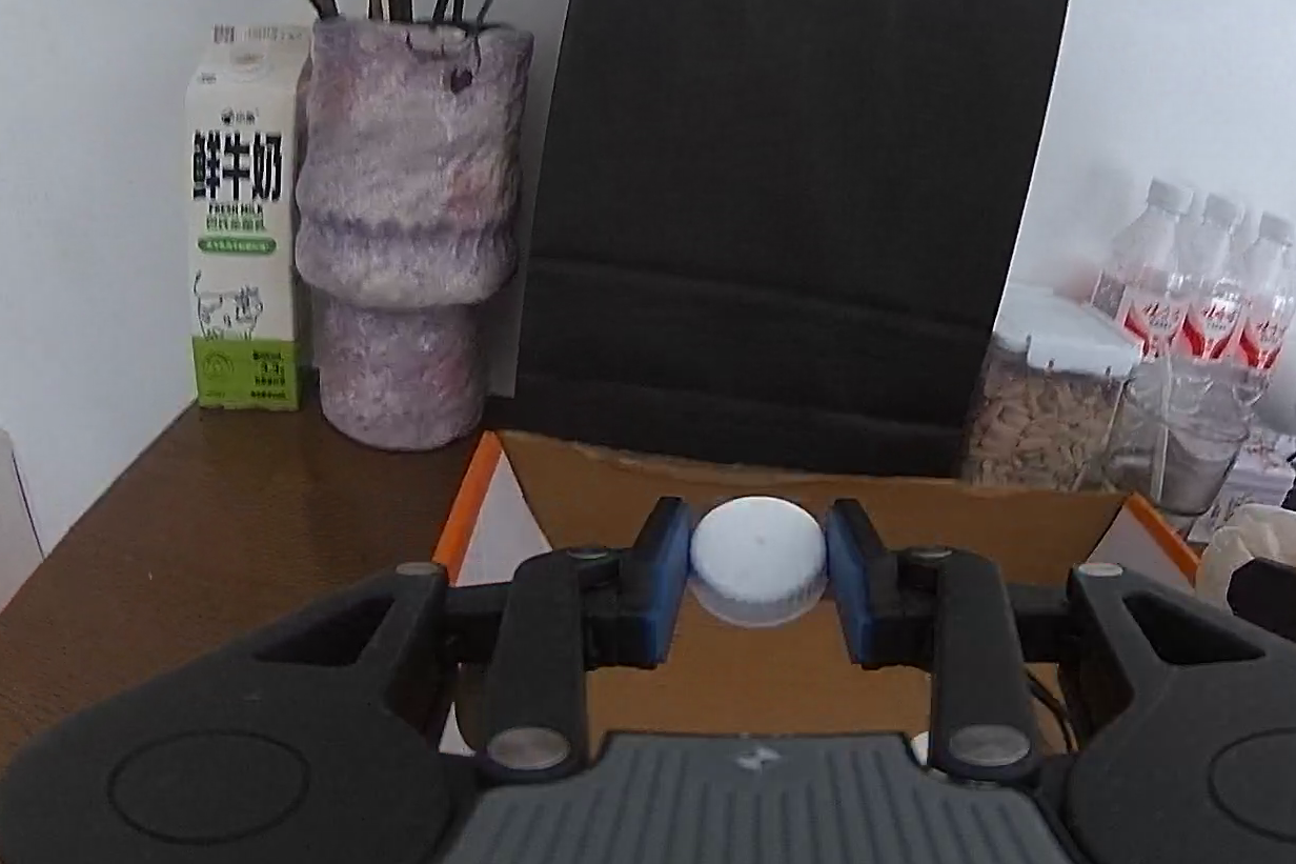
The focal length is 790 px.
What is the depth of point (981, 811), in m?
0.051
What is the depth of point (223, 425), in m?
0.395
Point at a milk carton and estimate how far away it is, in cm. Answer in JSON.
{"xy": [243, 93], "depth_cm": 35.6}
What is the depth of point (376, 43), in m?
0.330
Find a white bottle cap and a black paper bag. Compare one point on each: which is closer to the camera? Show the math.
White bottle cap: at (757, 553), depth ≈ 12.3 cm
Black paper bag: at (793, 135), depth ≈ 38.7 cm
Depths: 12.3 < 38.7
Closer: white bottle cap
